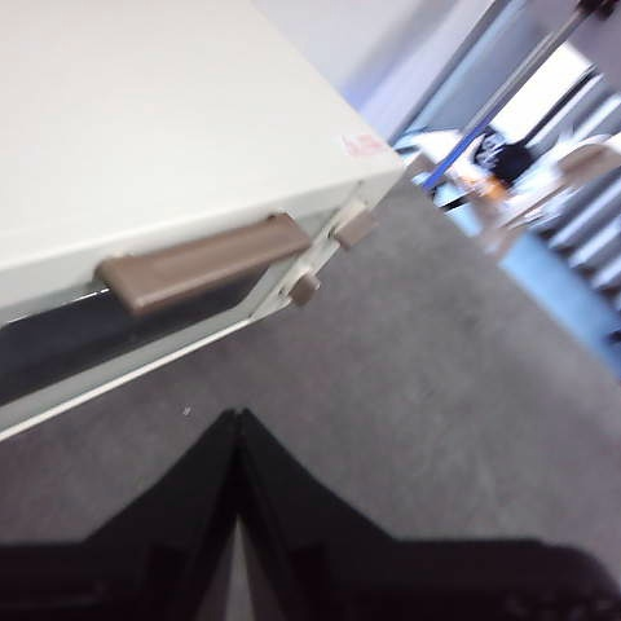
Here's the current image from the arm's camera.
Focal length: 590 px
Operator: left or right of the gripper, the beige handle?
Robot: Left.
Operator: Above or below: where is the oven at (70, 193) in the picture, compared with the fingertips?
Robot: Above.
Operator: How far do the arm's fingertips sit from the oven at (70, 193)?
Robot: 16.4 cm.
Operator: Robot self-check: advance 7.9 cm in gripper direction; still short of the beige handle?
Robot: Yes.
